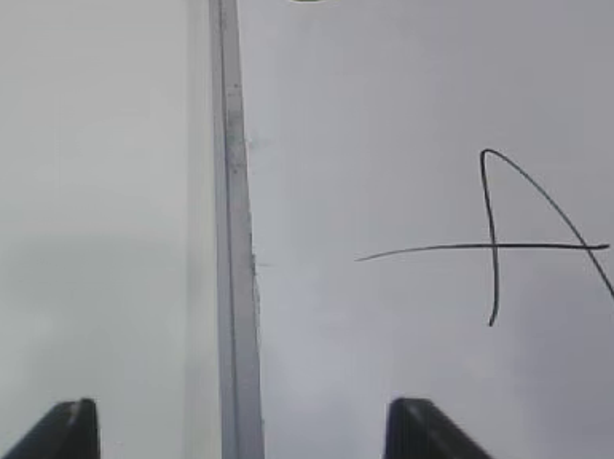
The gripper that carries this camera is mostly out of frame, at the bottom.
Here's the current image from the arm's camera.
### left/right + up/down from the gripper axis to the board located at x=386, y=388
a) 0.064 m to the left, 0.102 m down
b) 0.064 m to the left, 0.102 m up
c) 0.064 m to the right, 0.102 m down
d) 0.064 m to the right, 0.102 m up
c

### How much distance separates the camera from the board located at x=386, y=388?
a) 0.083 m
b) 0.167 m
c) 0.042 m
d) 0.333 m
d

